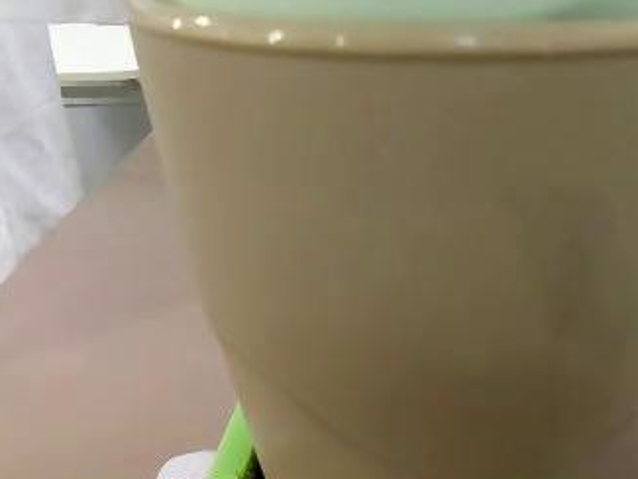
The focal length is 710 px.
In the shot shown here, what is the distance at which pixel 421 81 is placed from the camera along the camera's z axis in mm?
54

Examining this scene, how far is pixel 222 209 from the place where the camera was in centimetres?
7.1

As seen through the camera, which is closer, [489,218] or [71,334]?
[489,218]

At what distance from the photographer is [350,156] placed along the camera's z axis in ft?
0.20

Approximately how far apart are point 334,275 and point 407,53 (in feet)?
0.08

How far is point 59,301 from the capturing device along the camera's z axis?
526mm

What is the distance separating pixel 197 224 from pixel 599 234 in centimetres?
4.2

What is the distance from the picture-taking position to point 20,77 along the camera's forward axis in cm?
61.4

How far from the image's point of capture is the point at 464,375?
2.79 inches

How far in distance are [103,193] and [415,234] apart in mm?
664

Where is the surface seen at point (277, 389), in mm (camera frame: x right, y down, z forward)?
(-5, 18, 83)

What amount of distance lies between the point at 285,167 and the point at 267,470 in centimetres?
5.4

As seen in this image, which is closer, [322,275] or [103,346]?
[322,275]

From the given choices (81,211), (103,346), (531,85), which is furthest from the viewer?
(81,211)

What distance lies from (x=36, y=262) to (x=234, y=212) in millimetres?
561

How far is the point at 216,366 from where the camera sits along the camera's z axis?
45.4 centimetres

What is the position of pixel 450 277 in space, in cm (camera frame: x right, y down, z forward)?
(1.2, 0.4, 6.4)

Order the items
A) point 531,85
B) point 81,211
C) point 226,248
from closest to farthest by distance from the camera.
point 531,85
point 226,248
point 81,211

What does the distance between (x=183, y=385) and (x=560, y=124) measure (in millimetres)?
409

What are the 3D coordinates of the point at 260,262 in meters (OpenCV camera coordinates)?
(-0.006, 0.002, 0.072)

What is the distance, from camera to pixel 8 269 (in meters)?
0.59

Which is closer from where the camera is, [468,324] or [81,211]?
[468,324]

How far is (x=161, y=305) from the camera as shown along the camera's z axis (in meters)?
0.52
